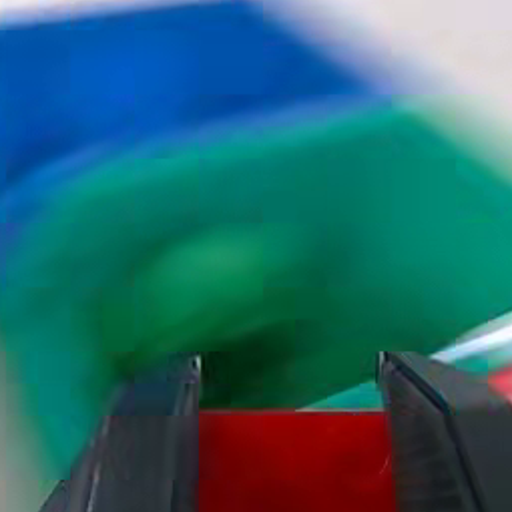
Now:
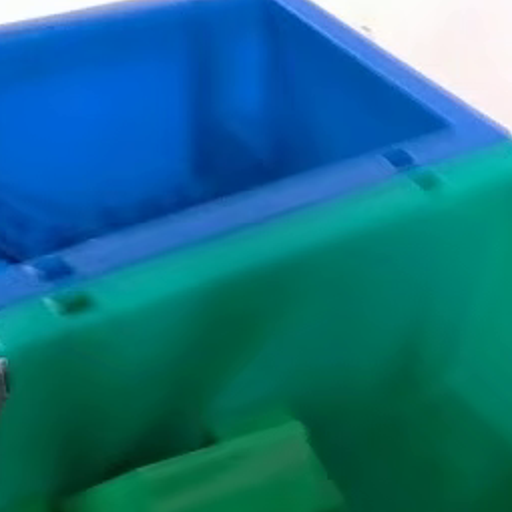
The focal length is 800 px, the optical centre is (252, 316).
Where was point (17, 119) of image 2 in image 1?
[75, 84]
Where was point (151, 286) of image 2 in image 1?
[178, 175]
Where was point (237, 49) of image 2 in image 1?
[242, 43]
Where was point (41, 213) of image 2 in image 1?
[86, 159]
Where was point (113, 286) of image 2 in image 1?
[153, 173]
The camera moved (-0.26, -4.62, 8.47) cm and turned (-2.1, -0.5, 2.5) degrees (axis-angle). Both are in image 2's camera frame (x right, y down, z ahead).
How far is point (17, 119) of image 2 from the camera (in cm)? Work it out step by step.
Same point in image 1: (75, 84)
Lens distortion: small
With the camera's turn undone = (75, 84) rotated by (2.1, 0.5, -2.5) degrees = (70, 60)
Shift in y = 60 - 119 = -59 px
Pixels from centre = 60 - 316 = -256 px
Depth = (focal length · move down - pixels from centre · move ahead) / shift = (800 · (-4.62) - (-256) · 8.47) / (-59) = (-3696 - (-2168.32)) / (-59) = -1527.68 / (-59) = 25.9 cm
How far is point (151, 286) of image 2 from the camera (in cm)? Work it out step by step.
Same point in image 1: (178, 175)
Lens distortion: small
With the camera's turn undone = (178, 175) rotated by (2.1, 0.5, -2.5) degrees = (178, 148)
Shift in y = 148 - 286 = -138 px
Pixels from centre = 148 - 316 = -168 px
Depth = (focal length · move down - pixels from centre · move ahead) / shift = (800 · (-4.62) - (-168) · 8.47) / (-138) = (-3696 - (-1422.96)) / (-138) = -2273.04 / (-138) = 16.5 cm
